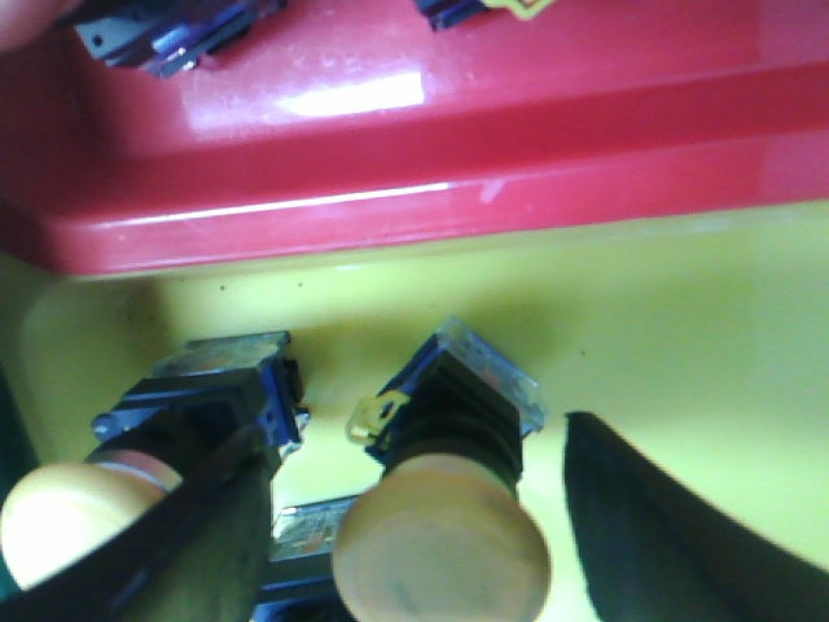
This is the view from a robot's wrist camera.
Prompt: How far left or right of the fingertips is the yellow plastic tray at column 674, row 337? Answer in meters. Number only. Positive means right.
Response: 0.066

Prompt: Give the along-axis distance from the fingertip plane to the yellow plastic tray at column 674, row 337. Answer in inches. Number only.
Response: 2.2

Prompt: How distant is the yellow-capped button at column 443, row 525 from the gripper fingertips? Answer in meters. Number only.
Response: 0.013

